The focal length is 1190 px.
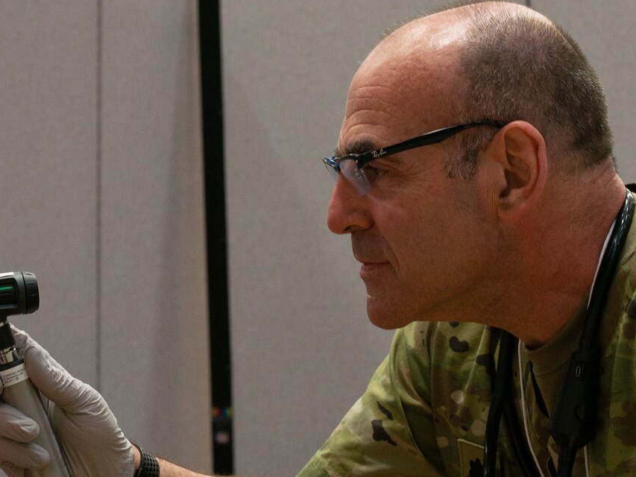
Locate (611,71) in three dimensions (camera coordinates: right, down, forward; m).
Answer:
(0.73, -0.41, 2.99)

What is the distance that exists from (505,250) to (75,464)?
0.63m

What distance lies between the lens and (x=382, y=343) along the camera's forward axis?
3183 mm

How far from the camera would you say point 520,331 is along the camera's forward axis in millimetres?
1621

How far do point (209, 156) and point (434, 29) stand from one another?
5.88 feet

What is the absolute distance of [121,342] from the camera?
3130mm

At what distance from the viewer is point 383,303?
1.60 metres

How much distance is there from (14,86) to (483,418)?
1.70m

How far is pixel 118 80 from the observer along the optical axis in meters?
3.15

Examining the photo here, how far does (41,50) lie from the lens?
2.97m

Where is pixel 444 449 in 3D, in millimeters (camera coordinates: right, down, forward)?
(186, 311, 1768)

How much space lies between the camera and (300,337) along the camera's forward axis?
10.6ft

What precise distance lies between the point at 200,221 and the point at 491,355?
176 cm

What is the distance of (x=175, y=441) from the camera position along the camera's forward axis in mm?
3284

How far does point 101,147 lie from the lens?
3.11 m

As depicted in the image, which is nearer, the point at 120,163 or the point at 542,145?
the point at 542,145

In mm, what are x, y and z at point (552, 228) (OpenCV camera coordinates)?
(302, -13, 1558)

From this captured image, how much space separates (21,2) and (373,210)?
5.46 ft

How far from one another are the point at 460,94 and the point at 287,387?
181 centimetres

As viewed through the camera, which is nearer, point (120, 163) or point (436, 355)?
point (436, 355)
